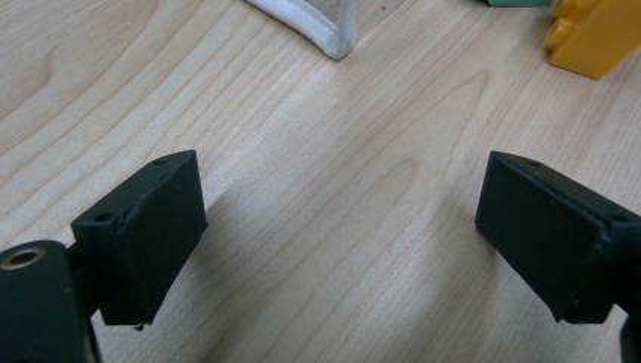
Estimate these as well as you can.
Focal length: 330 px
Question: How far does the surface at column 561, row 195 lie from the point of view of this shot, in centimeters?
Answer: 6.1 centimeters

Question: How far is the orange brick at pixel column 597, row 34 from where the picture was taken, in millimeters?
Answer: 113 millimeters

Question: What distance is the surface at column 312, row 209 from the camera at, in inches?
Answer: 4.0 inches

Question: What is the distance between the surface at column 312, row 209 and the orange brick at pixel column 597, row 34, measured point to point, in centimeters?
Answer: 11.6 centimeters

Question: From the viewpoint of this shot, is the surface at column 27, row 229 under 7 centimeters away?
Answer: no

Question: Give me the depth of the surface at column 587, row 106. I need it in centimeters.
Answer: 11.8 centimeters

